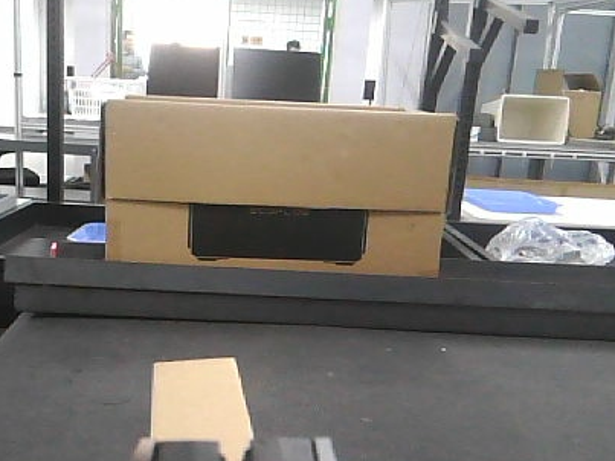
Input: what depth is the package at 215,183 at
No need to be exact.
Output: 100 cm
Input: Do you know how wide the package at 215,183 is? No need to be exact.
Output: 22 cm
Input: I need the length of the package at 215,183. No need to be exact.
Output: 46 cm
